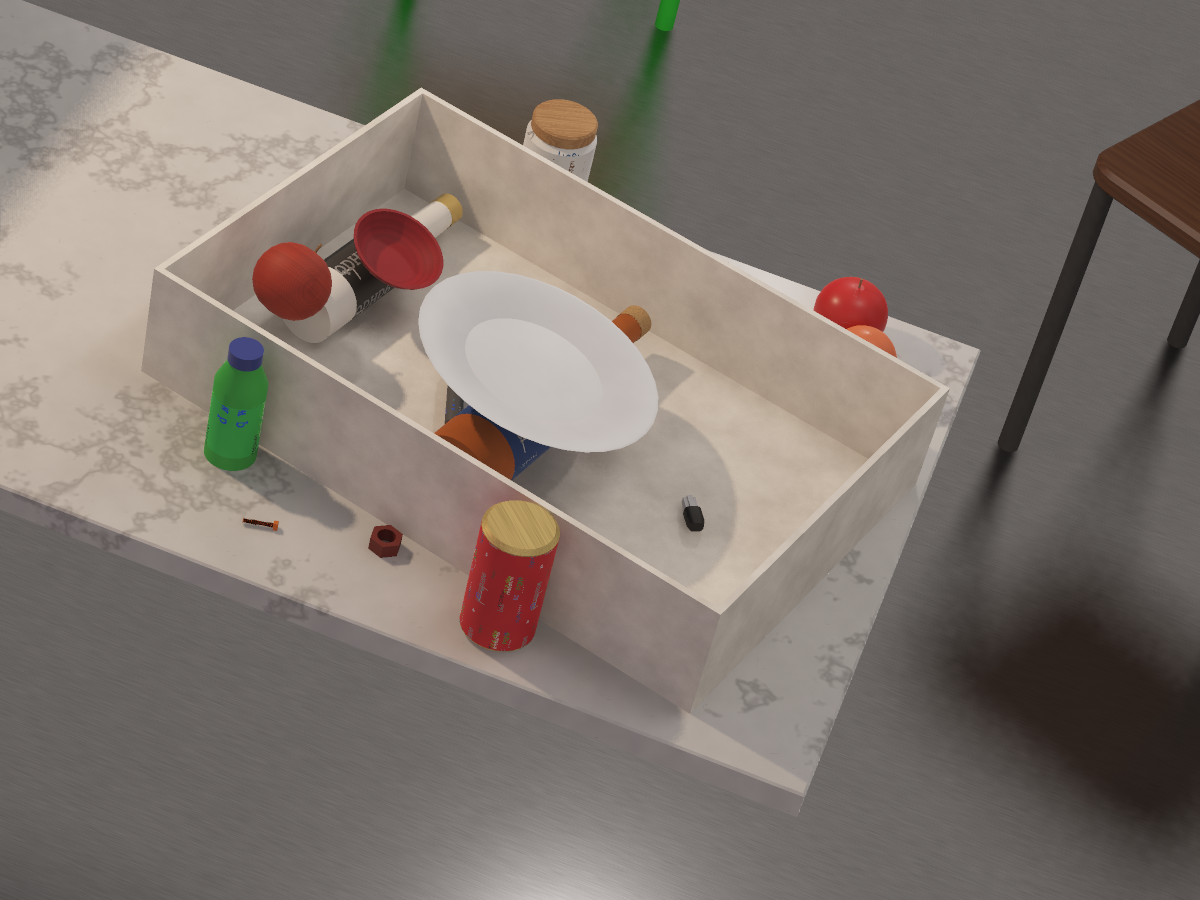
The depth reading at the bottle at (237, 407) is 270 cm.
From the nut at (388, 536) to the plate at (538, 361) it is 21 cm.
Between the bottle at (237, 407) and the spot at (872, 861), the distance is 112 cm.
